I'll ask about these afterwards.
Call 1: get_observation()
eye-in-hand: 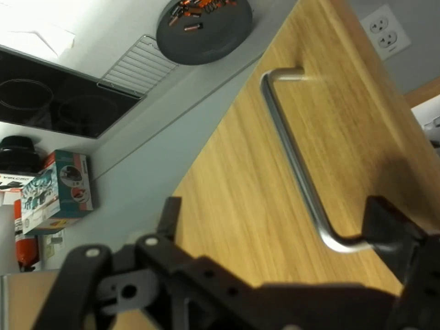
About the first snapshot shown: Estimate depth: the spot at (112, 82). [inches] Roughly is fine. roughly 39 in
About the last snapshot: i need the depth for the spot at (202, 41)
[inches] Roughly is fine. roughly 37 in
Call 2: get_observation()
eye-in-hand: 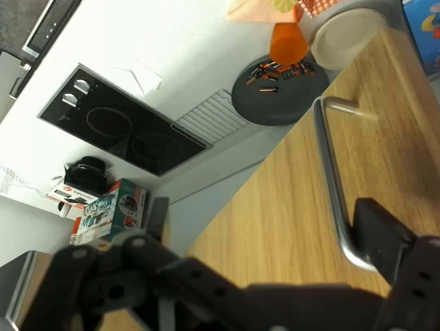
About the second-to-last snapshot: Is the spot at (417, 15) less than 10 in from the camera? no
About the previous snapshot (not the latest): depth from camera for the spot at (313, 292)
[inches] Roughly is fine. roughly 4 in
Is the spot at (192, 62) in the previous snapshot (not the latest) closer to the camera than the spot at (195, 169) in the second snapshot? yes
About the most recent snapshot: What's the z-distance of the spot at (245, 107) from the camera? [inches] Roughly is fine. roughly 39 in
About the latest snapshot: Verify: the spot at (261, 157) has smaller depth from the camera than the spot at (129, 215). yes
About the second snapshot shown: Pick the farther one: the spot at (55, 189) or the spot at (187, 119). the spot at (55, 189)
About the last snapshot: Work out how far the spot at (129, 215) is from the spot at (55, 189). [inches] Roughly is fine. roughly 14 in
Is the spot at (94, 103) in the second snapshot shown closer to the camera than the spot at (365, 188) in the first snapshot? no
